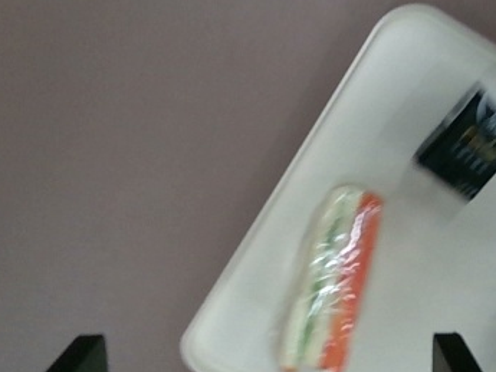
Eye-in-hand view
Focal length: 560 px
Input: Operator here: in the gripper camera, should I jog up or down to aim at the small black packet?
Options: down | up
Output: up
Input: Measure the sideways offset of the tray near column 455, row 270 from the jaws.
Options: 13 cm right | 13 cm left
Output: 13 cm right
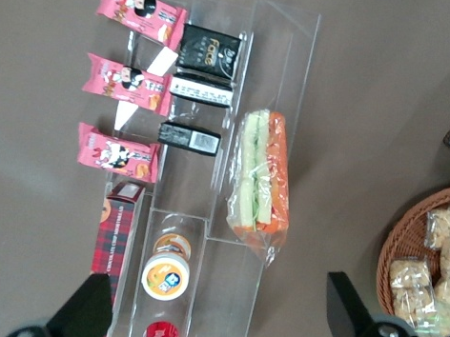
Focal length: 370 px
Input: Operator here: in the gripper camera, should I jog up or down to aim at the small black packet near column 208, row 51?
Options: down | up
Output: up
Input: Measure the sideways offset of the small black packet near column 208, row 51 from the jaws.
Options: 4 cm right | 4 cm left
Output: 4 cm left
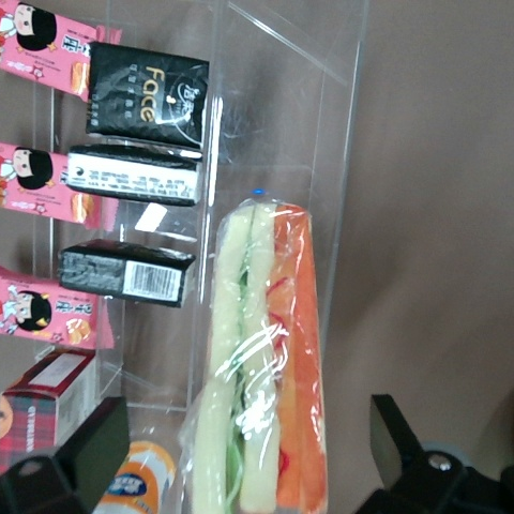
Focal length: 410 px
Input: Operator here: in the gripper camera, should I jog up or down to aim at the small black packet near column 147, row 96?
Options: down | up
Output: up
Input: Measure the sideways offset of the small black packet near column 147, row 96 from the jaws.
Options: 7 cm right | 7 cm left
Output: 7 cm left
